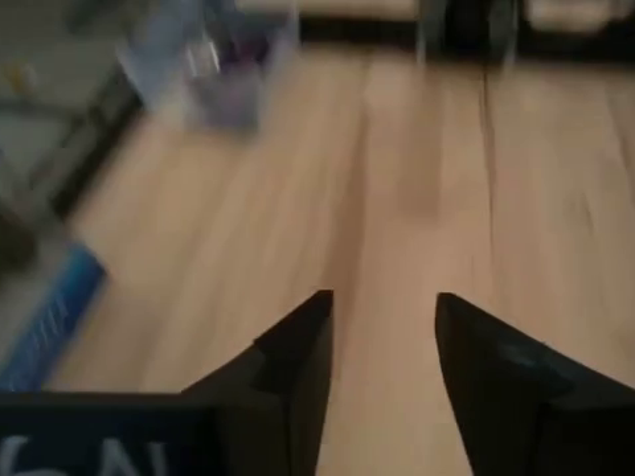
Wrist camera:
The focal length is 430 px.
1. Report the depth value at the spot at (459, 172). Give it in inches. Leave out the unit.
16.3
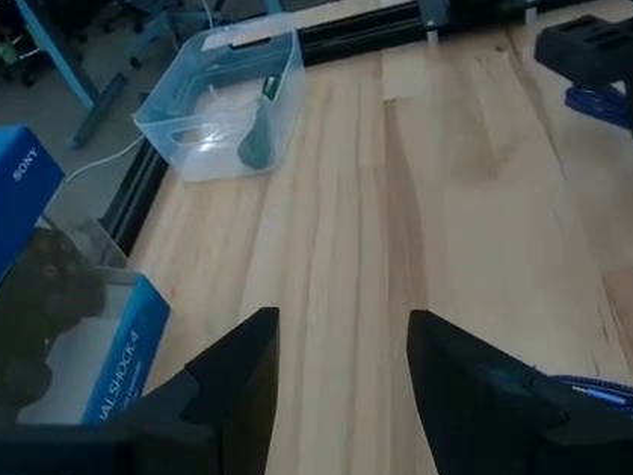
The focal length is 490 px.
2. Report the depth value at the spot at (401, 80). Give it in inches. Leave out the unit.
21.3
